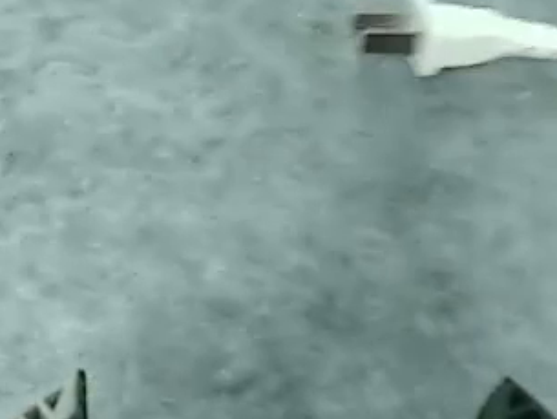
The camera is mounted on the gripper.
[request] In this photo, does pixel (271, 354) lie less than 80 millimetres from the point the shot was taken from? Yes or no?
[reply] no
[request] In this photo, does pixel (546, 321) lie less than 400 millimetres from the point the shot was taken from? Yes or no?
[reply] yes
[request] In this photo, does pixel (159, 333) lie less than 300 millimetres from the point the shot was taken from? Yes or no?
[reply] yes
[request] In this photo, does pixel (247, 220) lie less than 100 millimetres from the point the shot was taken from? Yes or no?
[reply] no
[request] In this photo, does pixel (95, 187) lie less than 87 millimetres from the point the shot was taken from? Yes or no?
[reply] no
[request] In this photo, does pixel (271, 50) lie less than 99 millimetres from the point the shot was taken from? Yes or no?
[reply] no
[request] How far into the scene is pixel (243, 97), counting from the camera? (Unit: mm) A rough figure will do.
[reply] The camera is 183 millimetres from pixel (243, 97).
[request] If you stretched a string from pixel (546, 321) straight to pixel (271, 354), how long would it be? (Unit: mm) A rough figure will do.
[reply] approx 60 millimetres
